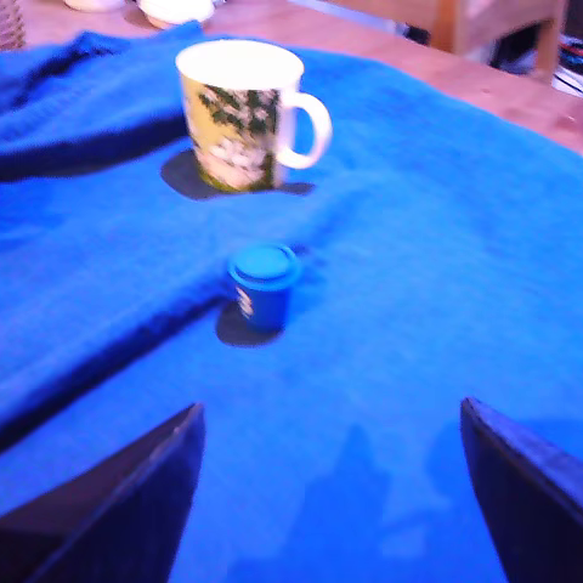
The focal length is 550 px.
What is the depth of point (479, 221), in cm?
38.5
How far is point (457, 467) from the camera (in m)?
0.245
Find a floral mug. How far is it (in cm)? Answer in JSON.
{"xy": [241, 84], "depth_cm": 34.7}
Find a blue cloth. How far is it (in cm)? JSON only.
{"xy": [481, 264], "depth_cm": 35.5}
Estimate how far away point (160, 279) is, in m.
0.309
